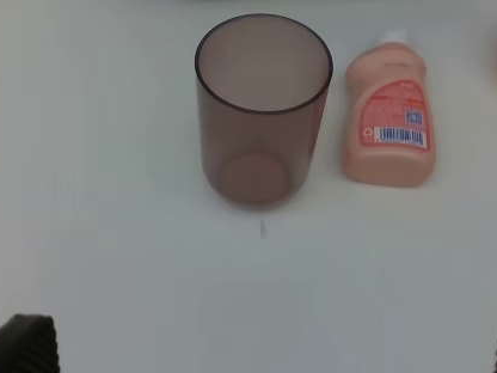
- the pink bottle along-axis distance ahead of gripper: 28 centimetres
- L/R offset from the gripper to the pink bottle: 7 centimetres right
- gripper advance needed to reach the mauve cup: 26 centimetres
